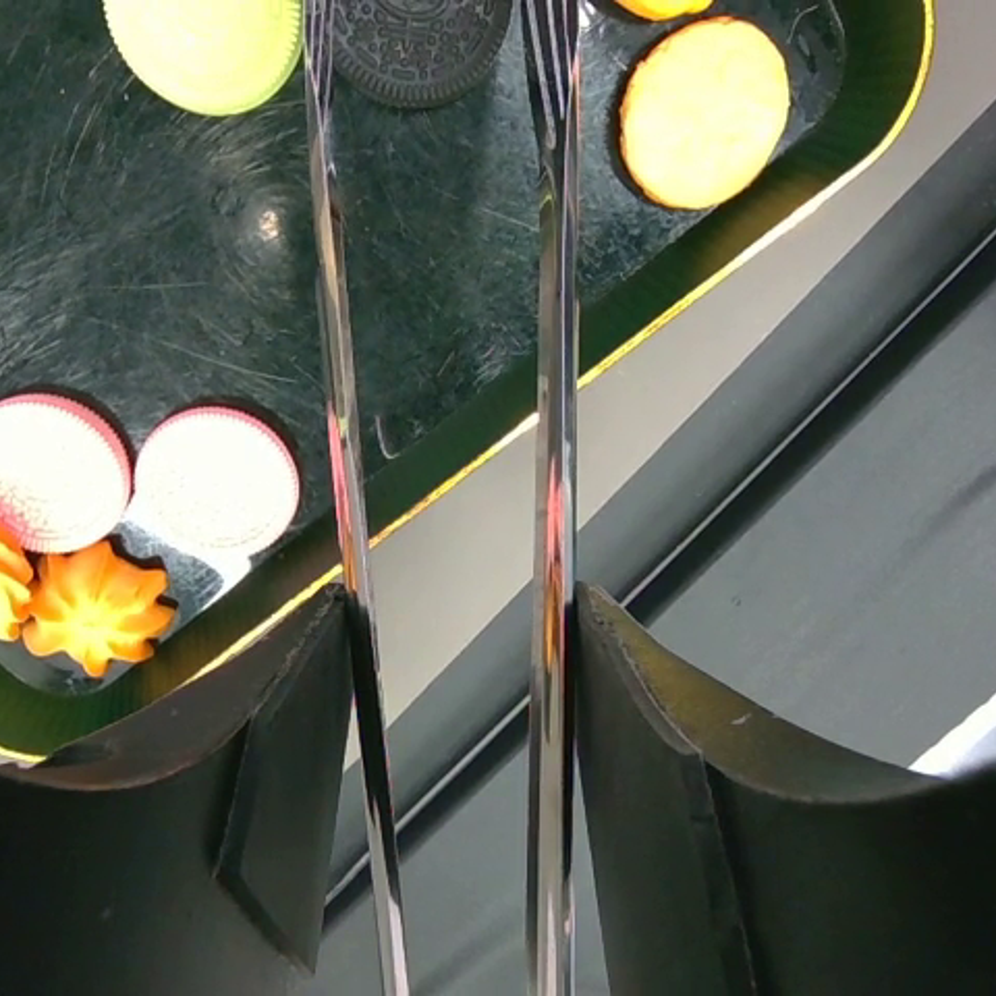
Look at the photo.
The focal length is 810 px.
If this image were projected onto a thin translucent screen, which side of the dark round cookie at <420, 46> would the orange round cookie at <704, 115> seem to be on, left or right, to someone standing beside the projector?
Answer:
right
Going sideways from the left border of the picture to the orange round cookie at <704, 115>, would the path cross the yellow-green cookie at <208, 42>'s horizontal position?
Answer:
yes
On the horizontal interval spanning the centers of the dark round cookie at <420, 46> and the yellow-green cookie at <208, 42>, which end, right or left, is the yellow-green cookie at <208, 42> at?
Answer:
left
